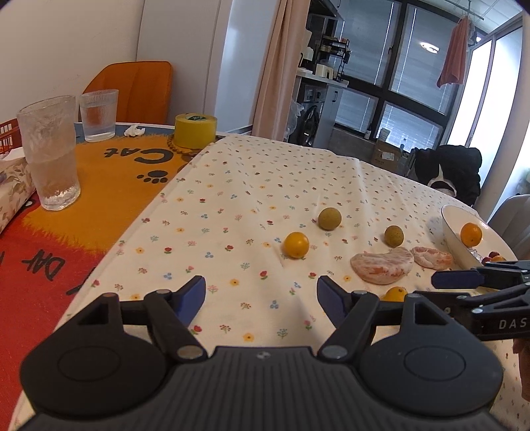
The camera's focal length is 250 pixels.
A guess about which side of the yellow tape roll at (195, 130) the larger segment at (383, 266) is on turned out correct. Which side was guessed, right or left? -> Right
From this camera angle, which side of the yellow fruit at (295, 244) should you search to find the yellow tape roll at (195, 130): left or right? -> Left
Which piece, left or right, would the orange chair at (132, 90) land in if the picture were sliced top to bottom at a point between the larger segment at (383, 266) and the orange chair at (132, 90)? -> Left
Which horizontal direction in the camera image points from the yellow fruit at (295, 244) toward the orange chair at (132, 90): left or right? -> Left
If the only one of the orange chair at (132, 90) and the yellow fruit at (295, 244) left unmoved is the one nearest the lens, is the yellow fruit at (295, 244) left unmoved? -> Yes
Would it be a mistake to say the yellow tape roll at (195, 130) is farther from the camera than the larger segment at (383, 266)? -> No
